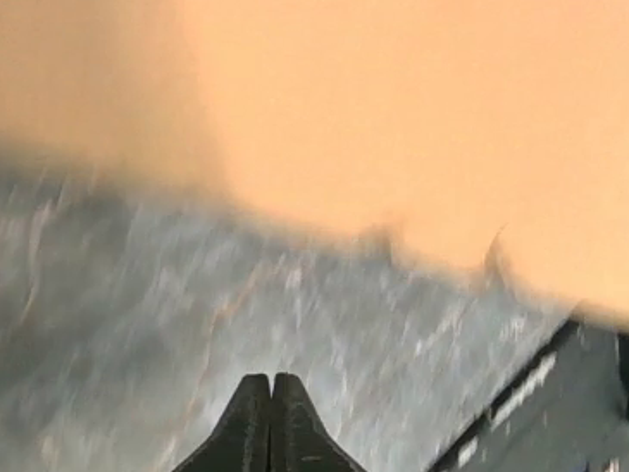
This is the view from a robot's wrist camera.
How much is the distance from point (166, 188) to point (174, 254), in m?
Around 0.015 meters.
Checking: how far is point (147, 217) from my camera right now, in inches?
6.1 inches or so.
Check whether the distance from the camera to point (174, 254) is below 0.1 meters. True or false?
false
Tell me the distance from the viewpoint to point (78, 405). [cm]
Looks like 14.7 centimeters.
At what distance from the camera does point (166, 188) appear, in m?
About 0.156 meters from the camera.
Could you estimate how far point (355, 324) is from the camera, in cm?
20.6 centimeters from the camera.
